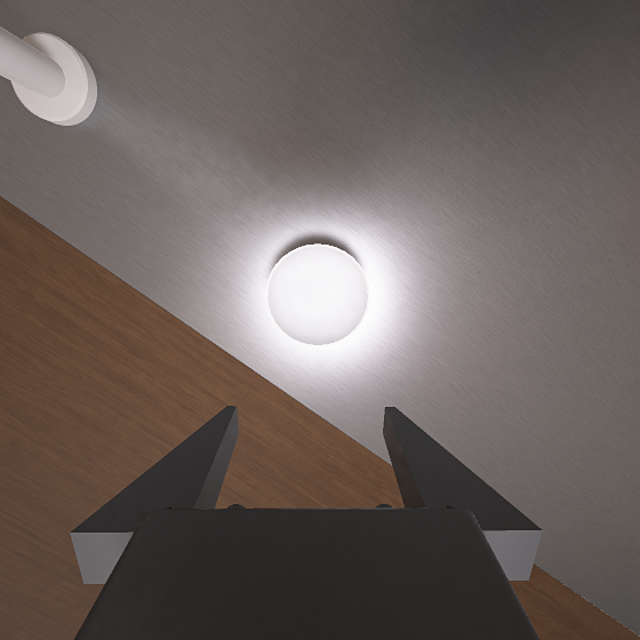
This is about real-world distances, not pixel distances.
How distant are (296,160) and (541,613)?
2047 mm

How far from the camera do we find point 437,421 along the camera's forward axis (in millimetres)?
524

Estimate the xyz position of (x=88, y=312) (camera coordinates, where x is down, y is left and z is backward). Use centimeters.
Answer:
(-2.5, 77.1, -112.1)

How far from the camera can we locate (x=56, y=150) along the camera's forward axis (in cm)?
42.7

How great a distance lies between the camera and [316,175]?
17.06 inches

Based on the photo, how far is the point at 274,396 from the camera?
3.924 feet

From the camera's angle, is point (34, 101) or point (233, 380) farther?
point (233, 380)

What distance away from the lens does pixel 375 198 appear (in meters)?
0.44

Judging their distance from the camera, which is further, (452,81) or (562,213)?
(562,213)

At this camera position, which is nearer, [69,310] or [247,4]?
[247,4]

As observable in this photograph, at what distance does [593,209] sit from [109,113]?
63.1 cm

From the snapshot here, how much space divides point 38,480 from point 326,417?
1414mm

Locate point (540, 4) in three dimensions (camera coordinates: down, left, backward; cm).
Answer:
(-36.2, -25.2, -38.5)

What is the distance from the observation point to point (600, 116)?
414 mm

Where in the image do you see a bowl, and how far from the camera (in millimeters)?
(318, 295), 469 millimeters

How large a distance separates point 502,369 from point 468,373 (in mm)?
51

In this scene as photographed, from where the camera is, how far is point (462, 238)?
0.45m

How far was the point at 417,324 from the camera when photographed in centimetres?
48.4
